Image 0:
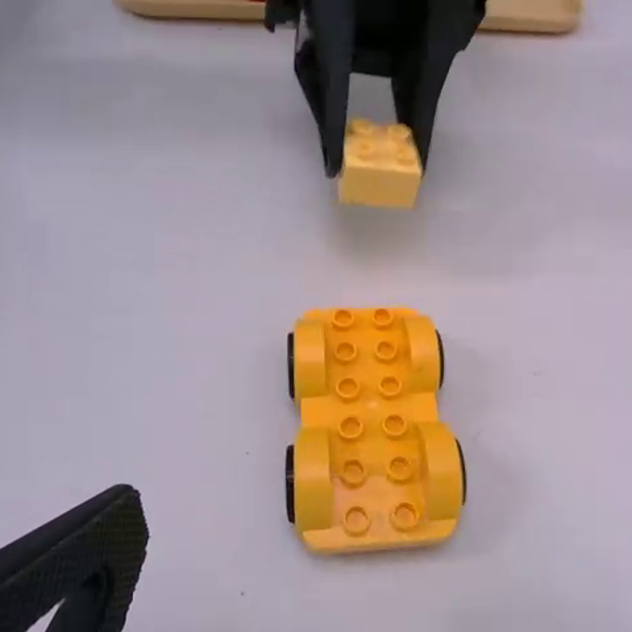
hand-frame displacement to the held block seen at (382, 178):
0 centimetres left, 3 centimetres up, 14 centimetres forward
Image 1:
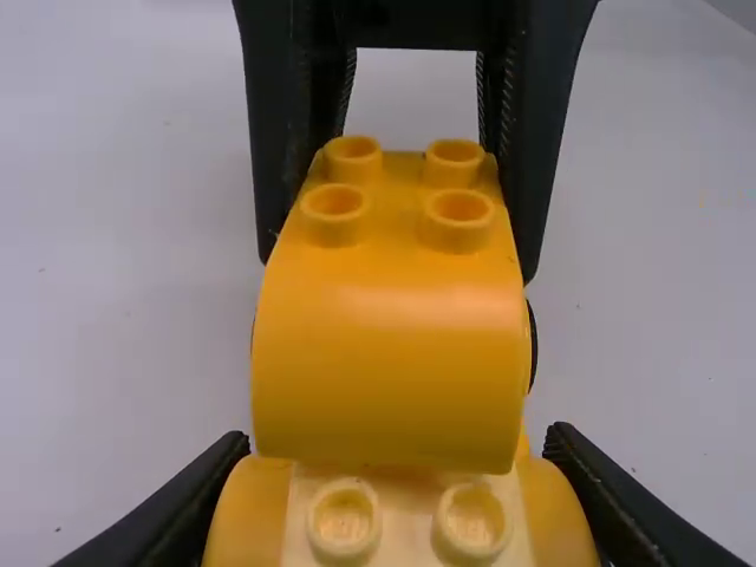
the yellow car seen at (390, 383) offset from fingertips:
0 centimetres left, 4 centimetres up, 2 centimetres back
